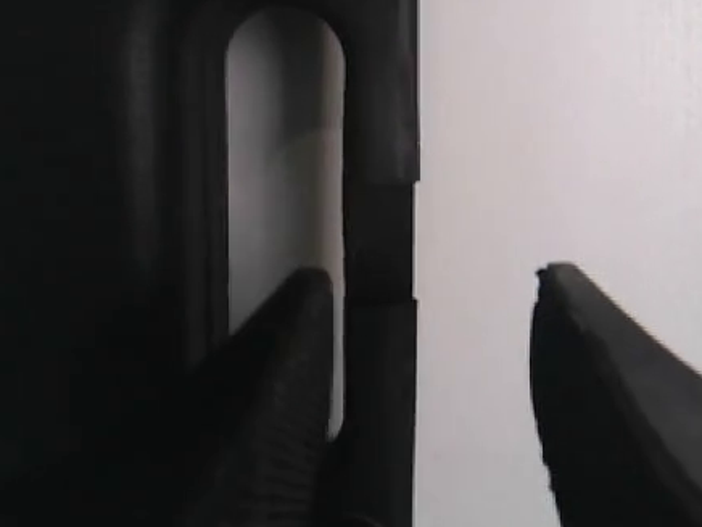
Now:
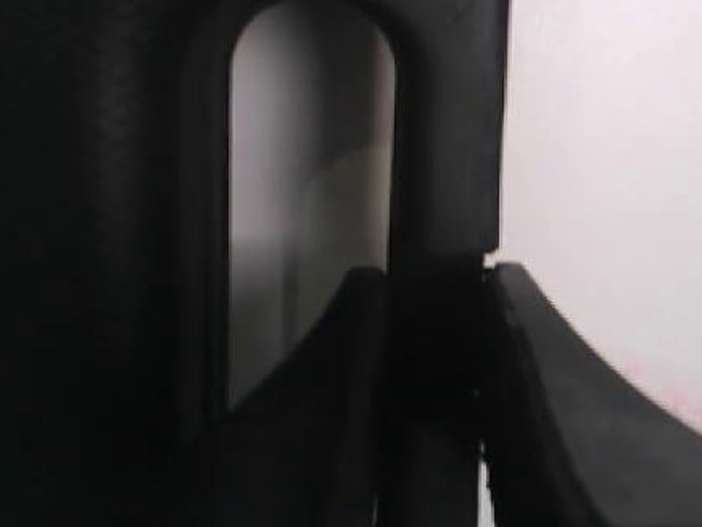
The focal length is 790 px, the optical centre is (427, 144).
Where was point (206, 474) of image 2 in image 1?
on the gripper
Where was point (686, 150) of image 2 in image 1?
out of view
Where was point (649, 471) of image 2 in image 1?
on the gripper
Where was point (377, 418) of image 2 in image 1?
on the gripper
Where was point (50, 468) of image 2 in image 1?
out of view
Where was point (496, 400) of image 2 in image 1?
on the gripper
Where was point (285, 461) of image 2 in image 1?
on the gripper
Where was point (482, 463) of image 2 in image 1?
on the gripper
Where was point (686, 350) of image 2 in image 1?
out of view
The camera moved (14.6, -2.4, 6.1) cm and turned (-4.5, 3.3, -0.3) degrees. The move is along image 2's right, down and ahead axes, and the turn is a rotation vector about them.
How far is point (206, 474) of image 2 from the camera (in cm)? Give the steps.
Same point in image 1: it moves with the camera, so can't triangulate
Depth by eye: about 6.3 cm
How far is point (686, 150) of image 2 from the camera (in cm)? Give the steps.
Same point in image 1: out of view, so can't triangulate
Depth by eye: about 15.0 cm
